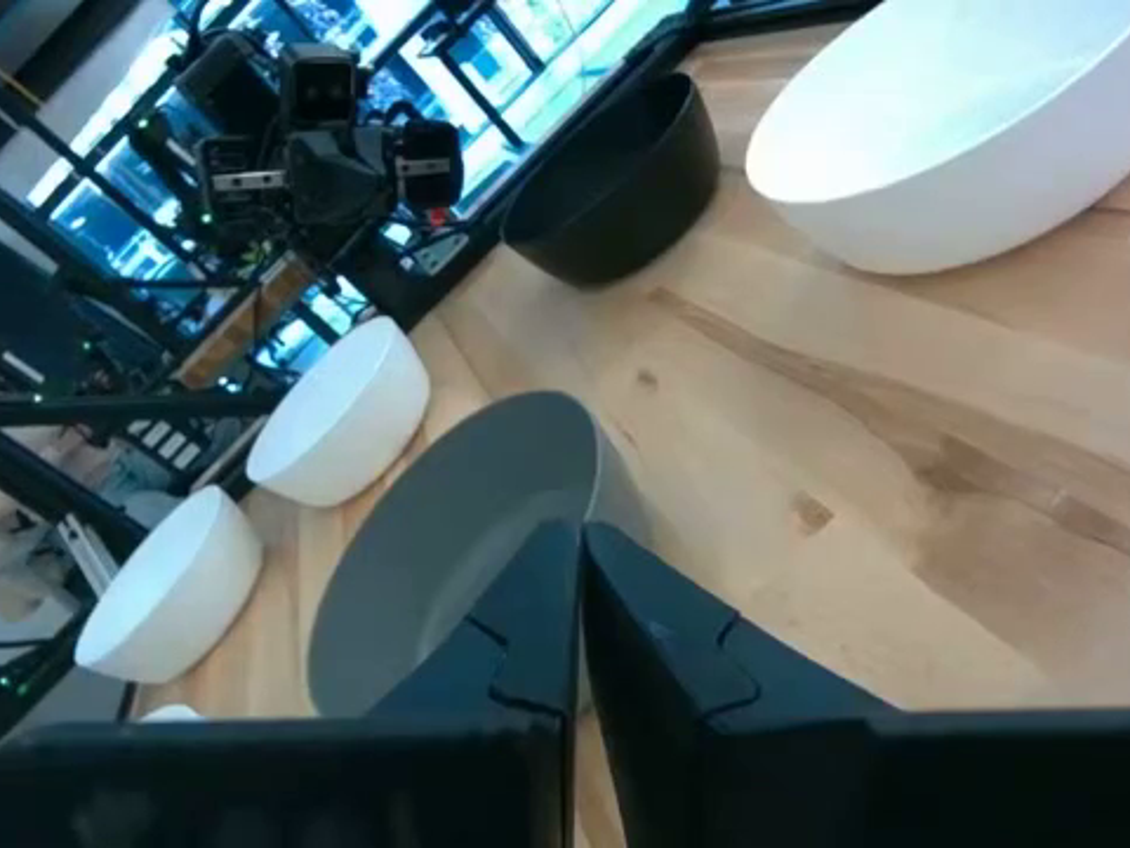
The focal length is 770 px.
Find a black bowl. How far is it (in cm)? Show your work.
Location: (615, 196)
Edge pixels: (543, 267), (704, 106)
Apparent size = sqrt((704 - 543)**2 + (267 - 106)**2) = 228 px
Physical size ~ 13.5 cm
Distance = focal length * physical size / apparent size = 770 * 13.5 / 228 = 45.6 cm
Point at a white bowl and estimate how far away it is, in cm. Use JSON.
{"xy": [177, 592], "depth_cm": 52.5}
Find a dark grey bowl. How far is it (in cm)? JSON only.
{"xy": [521, 469], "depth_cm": 35.7}
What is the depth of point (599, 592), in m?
0.09
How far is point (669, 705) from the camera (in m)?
0.07
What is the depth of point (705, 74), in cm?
62.7
